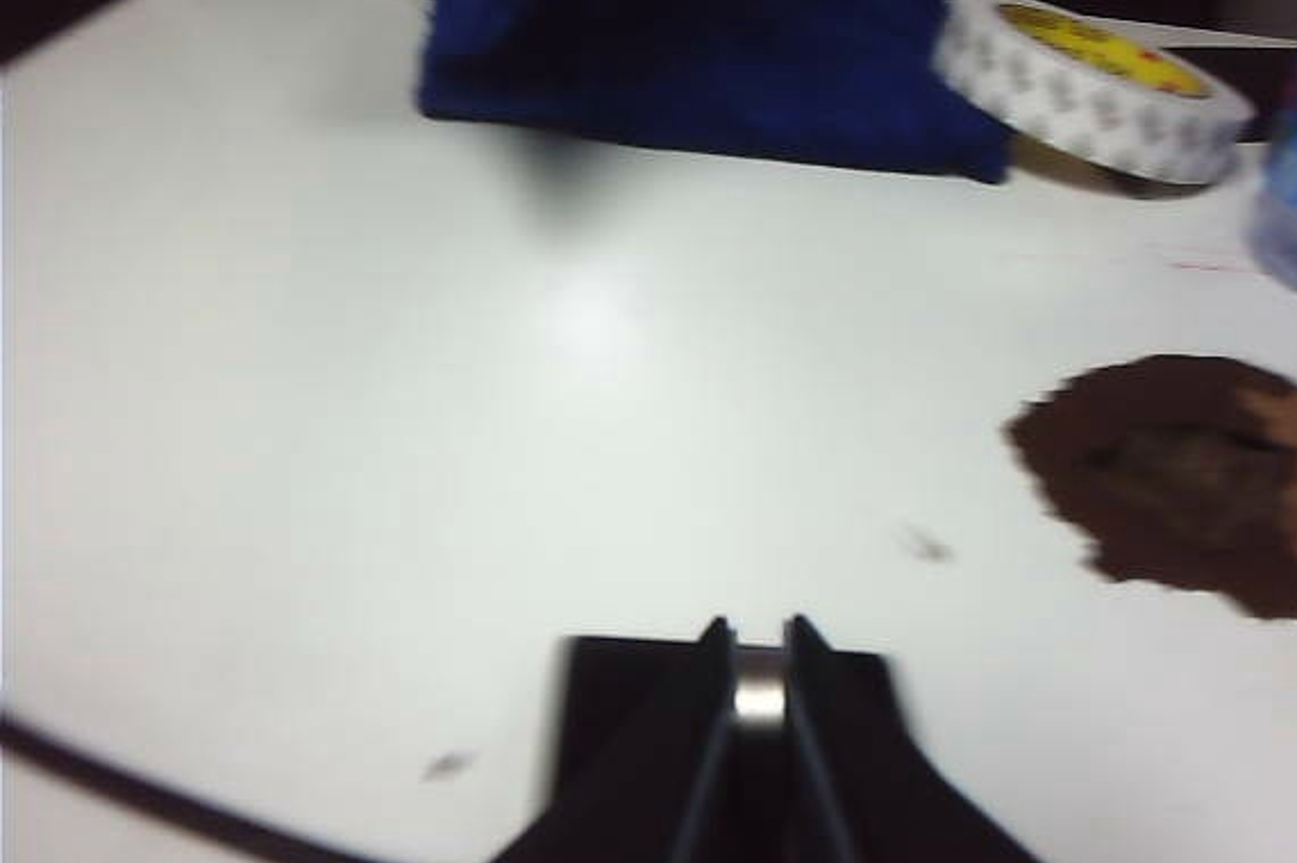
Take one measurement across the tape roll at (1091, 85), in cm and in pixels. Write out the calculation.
Real size ≈ 11.0 cm
Opposite edges: (940, 29), (1234, 150)
Size in pixels = √((1234 − 940)² + (150 − 29)²) = 318 px
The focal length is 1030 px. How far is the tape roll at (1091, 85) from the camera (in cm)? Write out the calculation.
Depth = focal length × real size ÷ size in pixels = 1030 × 11.0 ÷ 318 = 35.6 cm
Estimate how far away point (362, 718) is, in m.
0.158
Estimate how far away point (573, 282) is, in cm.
26.1
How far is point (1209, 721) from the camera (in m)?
0.183
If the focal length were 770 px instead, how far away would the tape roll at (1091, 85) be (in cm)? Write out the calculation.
Depth = focal length × real size ÷ size in pixels = 770 × 11.0 ÷ 318 = 26.6 cm
